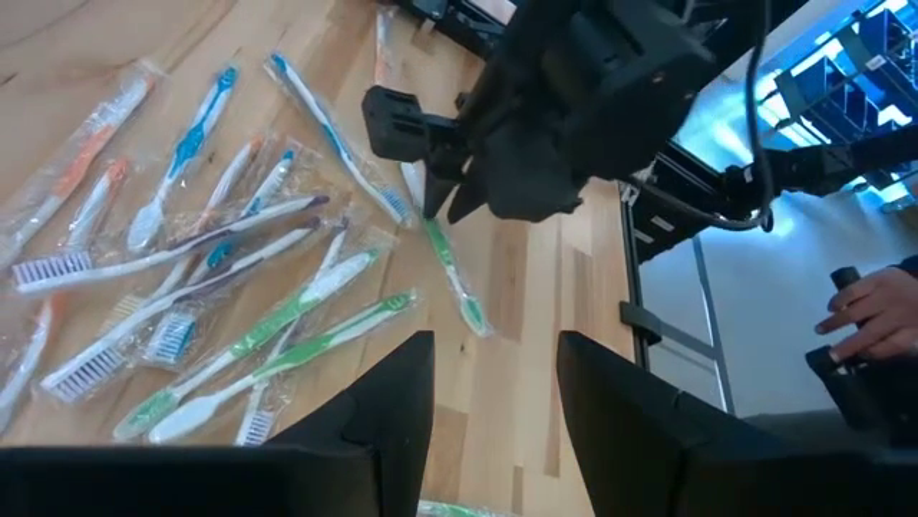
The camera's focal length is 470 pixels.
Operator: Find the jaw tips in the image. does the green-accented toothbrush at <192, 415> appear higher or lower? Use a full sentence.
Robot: The green-accented toothbrush at <192, 415> is lower in the image.
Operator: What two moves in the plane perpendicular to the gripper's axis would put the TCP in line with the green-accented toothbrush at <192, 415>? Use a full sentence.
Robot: Move the gripper 0.159 m to the left and 0.110 m down.
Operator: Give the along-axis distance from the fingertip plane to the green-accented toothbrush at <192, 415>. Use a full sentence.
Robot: In the gripper's forward direction, the gap from the tips to the green-accented toothbrush at <192, 415> measures 0.113 m.
